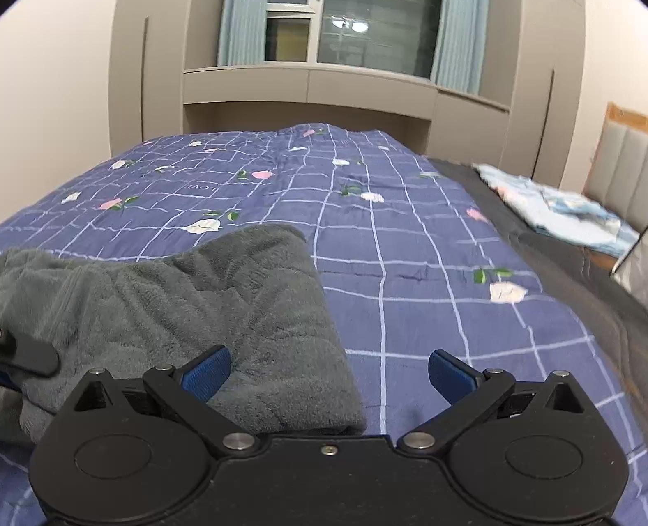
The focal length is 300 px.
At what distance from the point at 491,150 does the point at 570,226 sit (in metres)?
1.072

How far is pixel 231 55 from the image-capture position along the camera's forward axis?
1.570m

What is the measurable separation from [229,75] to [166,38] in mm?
466

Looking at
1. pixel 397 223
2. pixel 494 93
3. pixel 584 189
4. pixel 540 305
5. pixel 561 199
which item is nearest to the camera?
pixel 540 305

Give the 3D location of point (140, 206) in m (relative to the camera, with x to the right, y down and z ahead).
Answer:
(-0.283, -0.090, 0.410)

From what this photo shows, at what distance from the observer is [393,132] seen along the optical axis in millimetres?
1647

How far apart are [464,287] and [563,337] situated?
0.111 meters

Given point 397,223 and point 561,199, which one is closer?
point 397,223

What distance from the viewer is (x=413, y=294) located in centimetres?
26.0

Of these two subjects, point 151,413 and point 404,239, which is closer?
point 151,413

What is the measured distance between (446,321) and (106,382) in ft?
0.754

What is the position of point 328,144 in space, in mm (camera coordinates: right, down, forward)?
(10, -336, 827)

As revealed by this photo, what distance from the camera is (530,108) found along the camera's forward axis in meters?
1.307

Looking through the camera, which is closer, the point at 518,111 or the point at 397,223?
the point at 397,223

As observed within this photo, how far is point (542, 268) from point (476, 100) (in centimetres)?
137.5

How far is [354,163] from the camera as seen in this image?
671 mm

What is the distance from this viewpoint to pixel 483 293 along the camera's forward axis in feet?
0.875

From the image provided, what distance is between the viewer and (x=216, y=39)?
5.031 ft

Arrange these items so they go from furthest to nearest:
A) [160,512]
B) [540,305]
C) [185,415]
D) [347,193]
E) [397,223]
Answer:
[347,193], [397,223], [540,305], [185,415], [160,512]

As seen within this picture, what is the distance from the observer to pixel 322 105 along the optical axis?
5.069 feet

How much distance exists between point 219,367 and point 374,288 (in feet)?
0.563

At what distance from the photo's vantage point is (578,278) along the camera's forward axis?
40.4cm

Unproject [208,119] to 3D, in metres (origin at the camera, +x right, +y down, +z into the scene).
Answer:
(-0.722, -0.900, 1.676)
